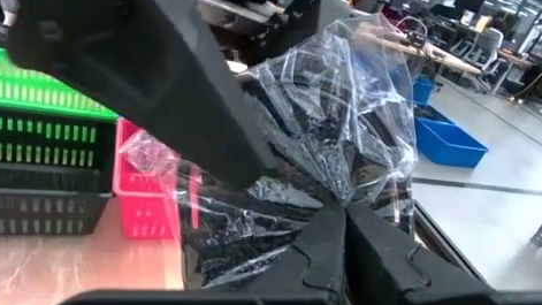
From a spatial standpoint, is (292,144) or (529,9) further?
(529,9)

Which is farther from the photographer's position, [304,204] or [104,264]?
[104,264]

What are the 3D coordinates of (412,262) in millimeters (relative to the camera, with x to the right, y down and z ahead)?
(25, 20, 65)

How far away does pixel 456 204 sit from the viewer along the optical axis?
2317mm

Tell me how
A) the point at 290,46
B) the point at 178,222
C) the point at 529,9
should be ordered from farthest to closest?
the point at 529,9 > the point at 290,46 > the point at 178,222

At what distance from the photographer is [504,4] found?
455.6 cm

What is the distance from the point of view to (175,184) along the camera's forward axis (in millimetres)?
119

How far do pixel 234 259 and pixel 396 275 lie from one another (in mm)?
62

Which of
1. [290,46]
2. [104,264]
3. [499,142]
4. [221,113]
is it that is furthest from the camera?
[499,142]

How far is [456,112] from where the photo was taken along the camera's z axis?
4.269m

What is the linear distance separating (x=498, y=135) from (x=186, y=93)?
15.515 ft

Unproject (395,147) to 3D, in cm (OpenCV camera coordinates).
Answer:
(3.8, -0.1, 11.2)

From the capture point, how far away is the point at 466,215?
222.5 centimetres

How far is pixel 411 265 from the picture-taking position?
0.064 m

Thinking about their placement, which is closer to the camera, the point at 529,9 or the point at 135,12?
the point at 135,12

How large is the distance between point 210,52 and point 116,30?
0.029 meters

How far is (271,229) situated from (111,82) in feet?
0.201

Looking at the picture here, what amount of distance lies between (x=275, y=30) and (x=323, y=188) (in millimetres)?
92

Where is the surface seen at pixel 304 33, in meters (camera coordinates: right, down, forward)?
(0.014, -0.050, 0.157)

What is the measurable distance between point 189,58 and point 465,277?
3.00 inches

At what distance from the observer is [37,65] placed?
0.362ft

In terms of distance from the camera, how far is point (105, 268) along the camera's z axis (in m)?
0.286

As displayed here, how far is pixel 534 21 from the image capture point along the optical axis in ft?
14.827
